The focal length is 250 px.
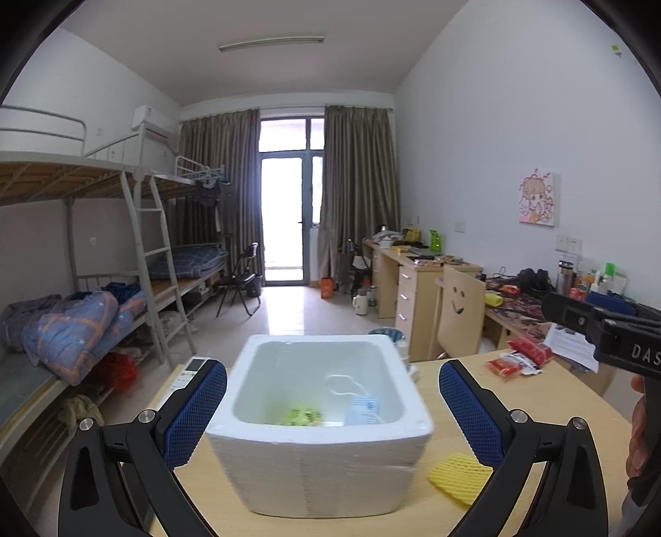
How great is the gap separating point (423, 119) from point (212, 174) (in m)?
2.543

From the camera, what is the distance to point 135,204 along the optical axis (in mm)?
1306

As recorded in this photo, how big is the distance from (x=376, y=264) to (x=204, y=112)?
3530 mm

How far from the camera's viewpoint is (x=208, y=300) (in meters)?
3.072

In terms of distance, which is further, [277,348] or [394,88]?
[394,88]

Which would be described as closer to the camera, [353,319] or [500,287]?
[500,287]

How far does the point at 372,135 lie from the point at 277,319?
287.2 cm

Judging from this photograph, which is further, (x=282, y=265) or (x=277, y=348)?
(x=282, y=265)

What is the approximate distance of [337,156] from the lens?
3.269 metres

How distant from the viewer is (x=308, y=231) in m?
3.671

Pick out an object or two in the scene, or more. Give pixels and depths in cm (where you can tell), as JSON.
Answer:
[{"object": "white foam box", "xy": [318, 463], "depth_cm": 15.9}, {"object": "remote", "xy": [192, 368]}, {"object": "yellow foam net", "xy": [459, 475]}, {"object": "blue-white pack", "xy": [364, 411]}]

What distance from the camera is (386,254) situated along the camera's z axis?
2.335 m

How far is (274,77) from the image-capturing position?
257.4 cm

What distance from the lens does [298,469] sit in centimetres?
16.1

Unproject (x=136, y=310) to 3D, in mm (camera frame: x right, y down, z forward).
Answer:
(-1312, 152, 1331)

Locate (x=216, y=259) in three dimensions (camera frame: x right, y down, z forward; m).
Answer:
(-1.505, -0.367, 3.075)

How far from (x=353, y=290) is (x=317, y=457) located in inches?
122.06

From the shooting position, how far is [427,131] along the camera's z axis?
2.287 m
